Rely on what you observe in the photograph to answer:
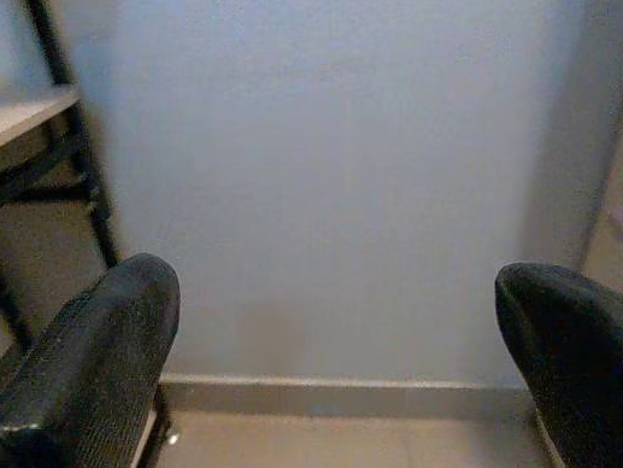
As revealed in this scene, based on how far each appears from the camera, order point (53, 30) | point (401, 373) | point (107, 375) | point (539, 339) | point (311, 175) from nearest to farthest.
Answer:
point (107, 375)
point (539, 339)
point (53, 30)
point (311, 175)
point (401, 373)

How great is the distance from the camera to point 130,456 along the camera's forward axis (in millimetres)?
75

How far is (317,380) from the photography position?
928mm

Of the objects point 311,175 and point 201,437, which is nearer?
point 311,175

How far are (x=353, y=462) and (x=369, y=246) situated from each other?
0.407 m

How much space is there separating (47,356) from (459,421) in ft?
3.204

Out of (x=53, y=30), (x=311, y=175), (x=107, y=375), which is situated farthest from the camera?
(x=311, y=175)

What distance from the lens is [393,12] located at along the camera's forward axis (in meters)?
0.581

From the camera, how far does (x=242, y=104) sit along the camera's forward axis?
2.151 ft

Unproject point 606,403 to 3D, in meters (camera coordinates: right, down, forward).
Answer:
(0.042, 0.024, 0.070)

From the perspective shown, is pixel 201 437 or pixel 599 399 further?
pixel 201 437

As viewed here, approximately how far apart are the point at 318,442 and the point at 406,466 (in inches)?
6.43

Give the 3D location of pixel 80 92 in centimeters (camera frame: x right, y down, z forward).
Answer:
(-31.2, -19.0, 65.0)

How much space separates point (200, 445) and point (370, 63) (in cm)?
74.8

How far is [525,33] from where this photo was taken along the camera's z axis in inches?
22.91

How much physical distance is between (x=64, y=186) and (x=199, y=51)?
276 mm

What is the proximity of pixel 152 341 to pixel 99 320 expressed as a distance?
1.5 cm

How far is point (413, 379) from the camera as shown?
91.4cm

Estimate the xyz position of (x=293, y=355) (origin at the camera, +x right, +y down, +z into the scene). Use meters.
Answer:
(-0.035, 0.223, 0.904)

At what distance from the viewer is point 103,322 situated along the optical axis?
7.0 centimetres

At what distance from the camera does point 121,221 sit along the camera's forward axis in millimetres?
768

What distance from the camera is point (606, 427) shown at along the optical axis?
70 millimetres

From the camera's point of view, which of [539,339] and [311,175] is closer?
[539,339]
